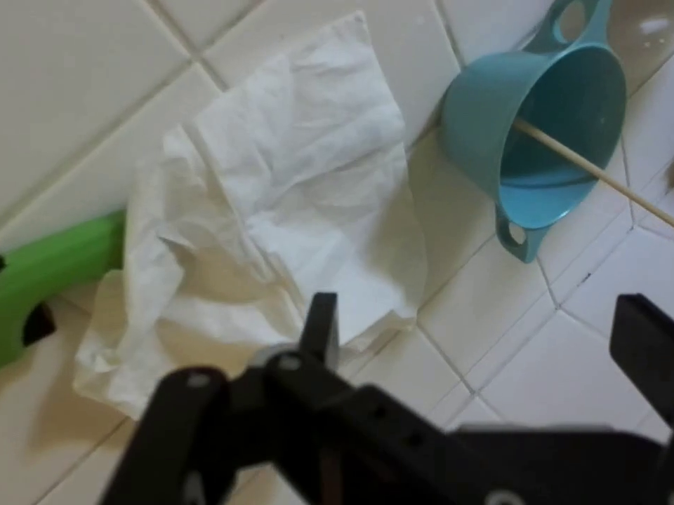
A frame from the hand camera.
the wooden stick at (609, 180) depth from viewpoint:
28.3 centimetres
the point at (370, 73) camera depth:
25.0 centimetres
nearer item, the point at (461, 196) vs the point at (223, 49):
the point at (223, 49)
